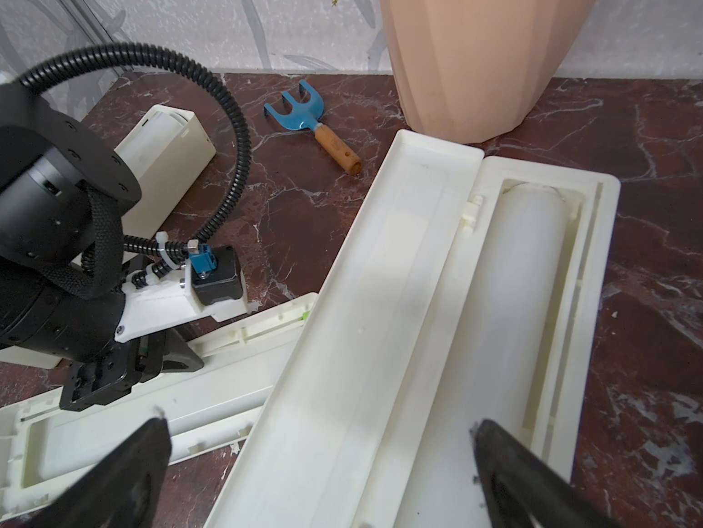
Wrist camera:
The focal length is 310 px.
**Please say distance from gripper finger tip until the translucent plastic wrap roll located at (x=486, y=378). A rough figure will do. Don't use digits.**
Fifteen centimetres

